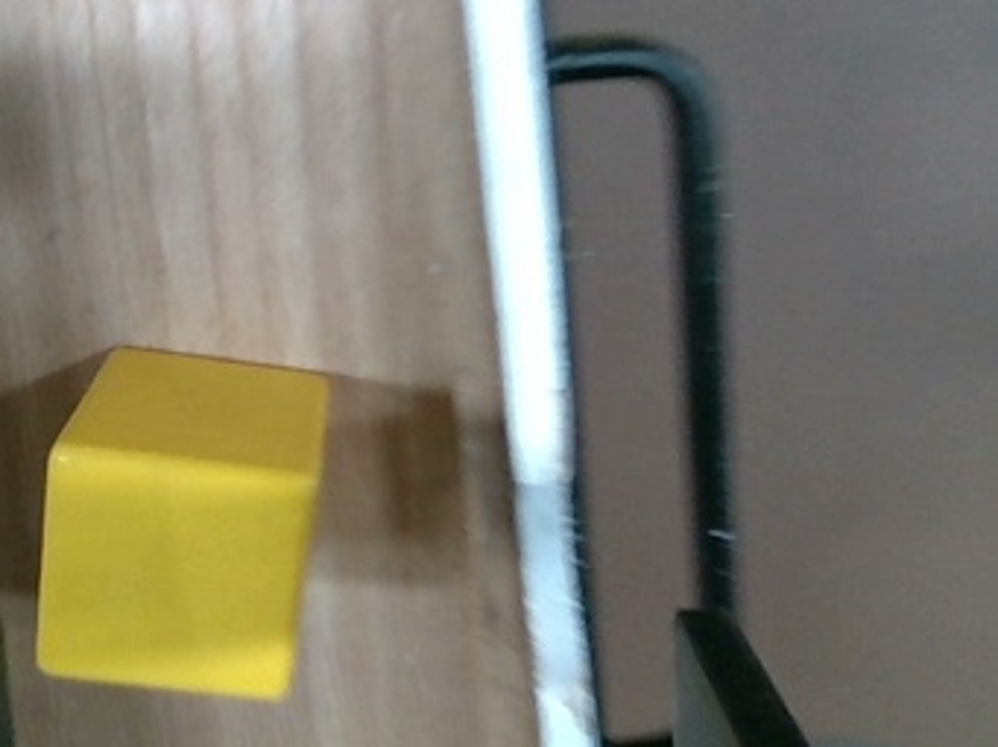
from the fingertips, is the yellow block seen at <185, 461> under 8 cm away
yes
